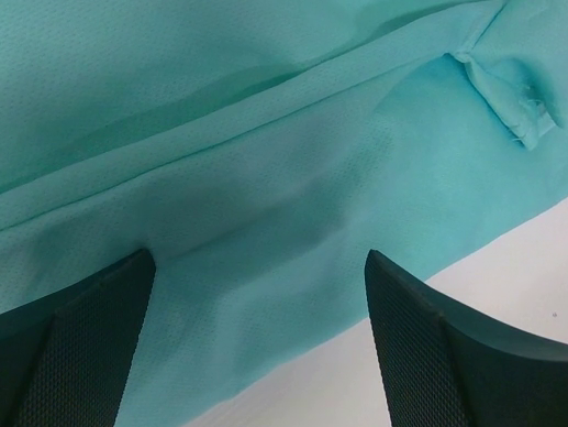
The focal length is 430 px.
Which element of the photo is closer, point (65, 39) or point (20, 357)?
point (20, 357)

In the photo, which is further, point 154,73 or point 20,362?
point 154,73

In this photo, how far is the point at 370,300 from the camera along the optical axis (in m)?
0.14

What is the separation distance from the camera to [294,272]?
0.583 ft

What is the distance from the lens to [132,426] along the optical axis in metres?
0.17

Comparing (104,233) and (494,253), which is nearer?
(104,233)

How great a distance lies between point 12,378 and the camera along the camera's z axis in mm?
69

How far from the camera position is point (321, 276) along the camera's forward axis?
185mm

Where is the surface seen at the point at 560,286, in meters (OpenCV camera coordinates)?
(0.173, 0.046, 0.272)

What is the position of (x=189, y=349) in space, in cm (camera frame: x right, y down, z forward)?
(-3.7, 5.3, 16.7)

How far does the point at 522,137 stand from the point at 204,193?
142mm

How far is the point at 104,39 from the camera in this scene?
0.12 meters

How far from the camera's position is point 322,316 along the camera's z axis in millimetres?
192

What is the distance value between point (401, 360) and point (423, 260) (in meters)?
0.10

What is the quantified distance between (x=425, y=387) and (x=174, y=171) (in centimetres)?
9.5

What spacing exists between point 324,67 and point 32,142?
9.5cm

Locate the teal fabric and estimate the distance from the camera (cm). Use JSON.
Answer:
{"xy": [251, 106], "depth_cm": 14.2}

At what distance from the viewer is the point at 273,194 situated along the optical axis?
0.16 meters
